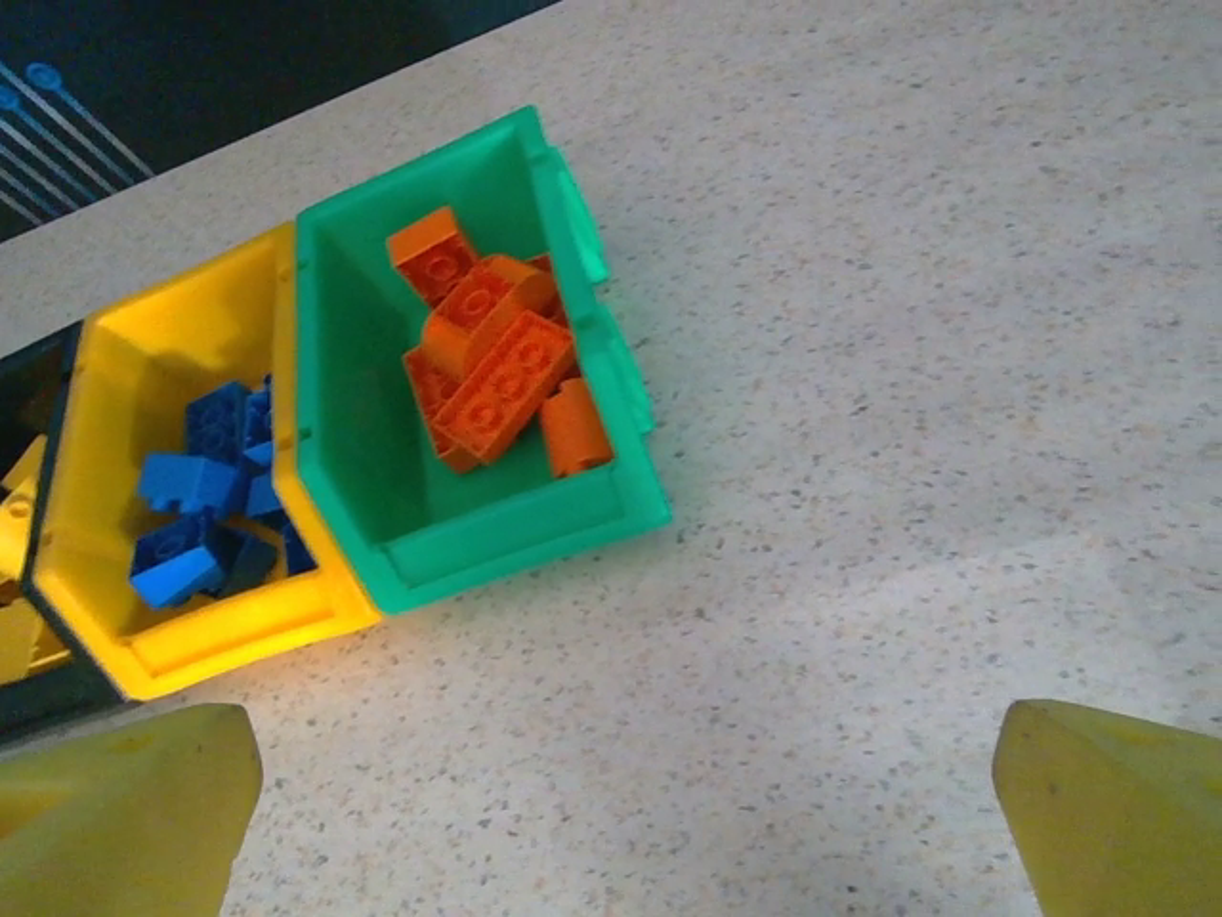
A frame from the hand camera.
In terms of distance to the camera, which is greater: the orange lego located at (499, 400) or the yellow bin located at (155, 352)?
Of the orange lego located at (499, 400) and the yellow bin located at (155, 352), the one sitting further away is the yellow bin.
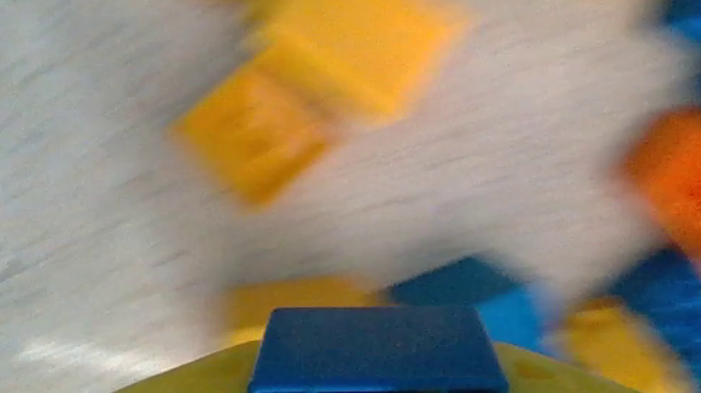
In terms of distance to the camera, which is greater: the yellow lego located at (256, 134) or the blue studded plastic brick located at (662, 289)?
Of the yellow lego located at (256, 134) and the blue studded plastic brick located at (662, 289), the one sitting further away is the blue studded plastic brick.
